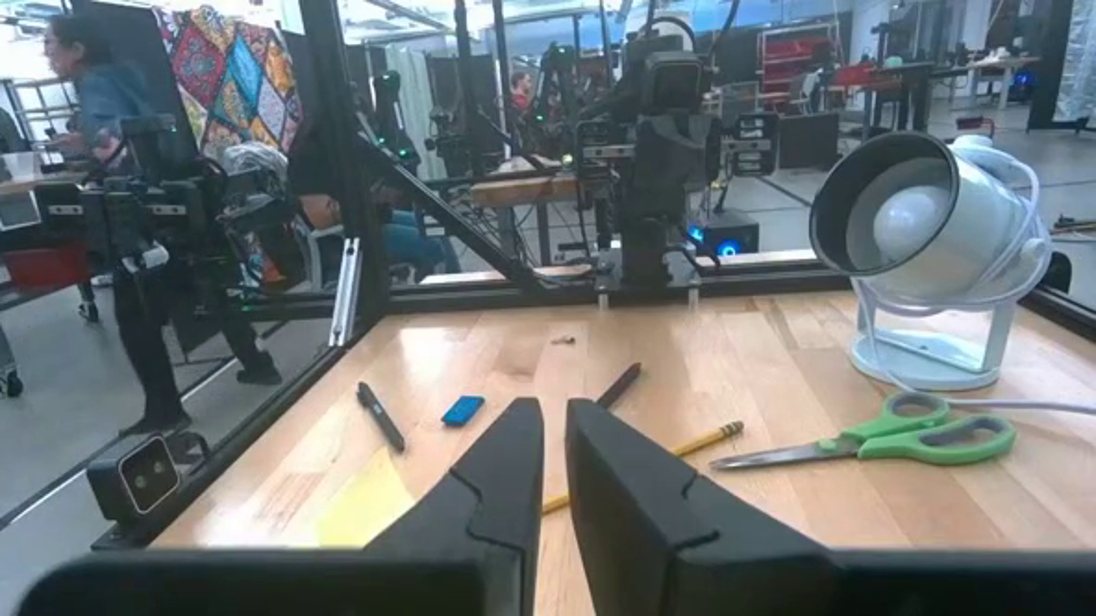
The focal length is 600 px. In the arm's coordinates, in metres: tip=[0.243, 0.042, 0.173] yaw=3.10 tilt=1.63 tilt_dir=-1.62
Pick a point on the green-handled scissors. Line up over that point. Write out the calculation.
Green-handled scissors: at (913, 433)
Going straight down, the gripper lands: below the picture
Error right in the picture ≈ 0.246 m
Error up in the picture ≈ 0.259 m
Picture right, in the arm's axes = (cos(yaw), sin(yaw)) = (cos(3.10), sin(3.10)) = (-0.999, 0.042)
Picture up, in the arm's axes = (-sin(yaw), cos(yaw)) = (-0.042, -0.999)
Move = error right × picture right + error up × picture up = 0.246 × (-0.999, 0.042) + 0.259 × (-0.042, -0.999) = (-0.257, -0.248) m
Goal = tip + move = (0.243, 0.042) + (-0.257, -0.248) = (-0.014, -0.206) m
Length of the move = √((-0.257)² + (-0.248)²) = 0.357 m
Lined up before moving (within 0.02 m)? 0.357 ≥ 0.02, so no
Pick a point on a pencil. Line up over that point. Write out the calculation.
Pencil: at (732, 428)
Going straight down, the gripper lands: below the picture
Error right in the picture ≈ 0.139 m
Error up in the picture ≈ 0.298 m
Picture right, in the arm's axes = (cos(yaw), sin(yaw)) = (cos(3.10), sin(3.10)) = (-0.999, 0.042)
Picture up, in the arm's axes = (-sin(yaw), cos(yaw)) = (-0.042, -0.999)
Move = error right × picture right + error up × picture up = 0.139 × (-0.999, 0.042) + 0.298 × (-0.042, -0.999) = (-0.151, -0.292) m
Goal = tip + move = (0.243, 0.042) + (-0.151, -0.292) = (0.092, -0.250) m
Length of the move = √((-0.151)² + (-0.292)²) = 0.329 m
Lined up before moving (within 0.02 m)? 0.329 ≥ 0.02, so no
